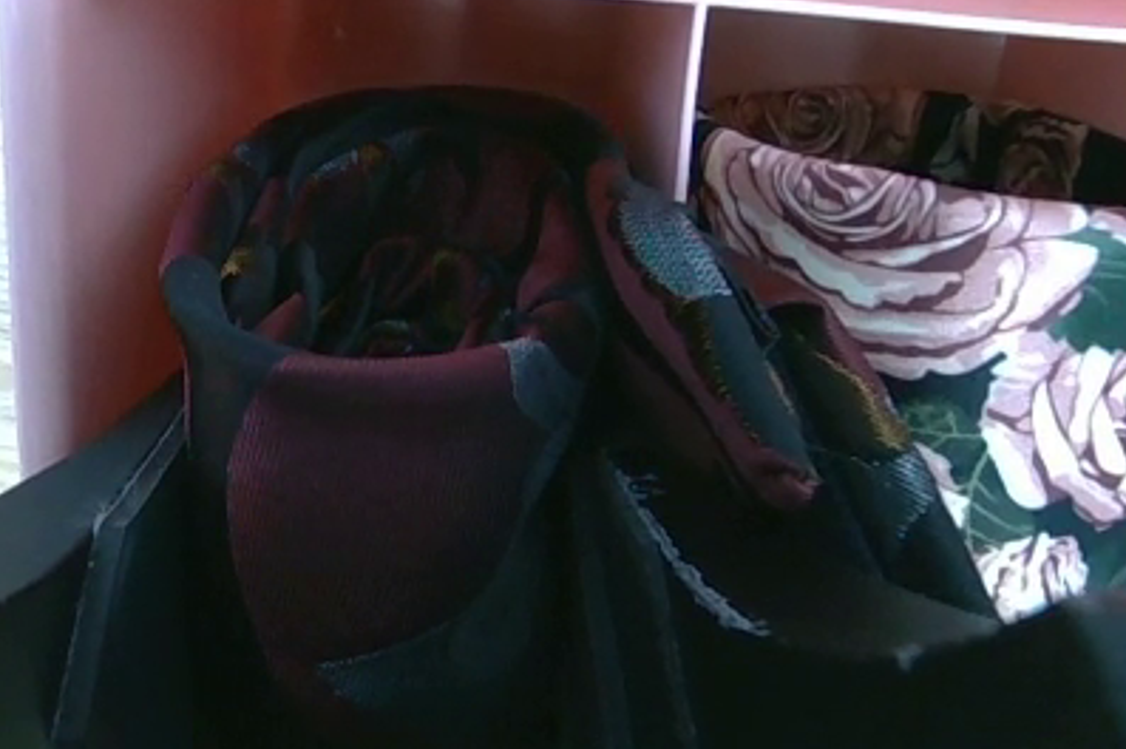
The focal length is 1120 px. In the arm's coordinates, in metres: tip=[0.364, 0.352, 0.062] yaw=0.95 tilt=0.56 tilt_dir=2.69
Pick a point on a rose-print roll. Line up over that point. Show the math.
Rose-print roll: at (1025, 268)
Spot straight below the gripper: (380, 388)
Offset right in the image ≈ 0.061 m
Offset up in the image ≈ 0.034 m
Image right, in the arm's axes = (cos(yaw), sin(yaw)) = (cos(0.95), sin(0.95)) = (0.582, 0.813)
Image up, in the arm's axes = (-sin(yaw), cos(yaw)) = (-0.813, 0.582)
Move = offset right · image right + offset up · image up = 0.061 · (0.582, 0.813) + 0.034 · (-0.813, 0.582) = (0.008, 0.069) m
New position = tip + move = (0.364, 0.352) + (0.008, 0.069) = (0.372, 0.421) m
Length of the move = √(0.008² + 0.069²) = 0.069 m
Lined up already (within 0.02 m)? 0.069 ≥ 0.02, so no
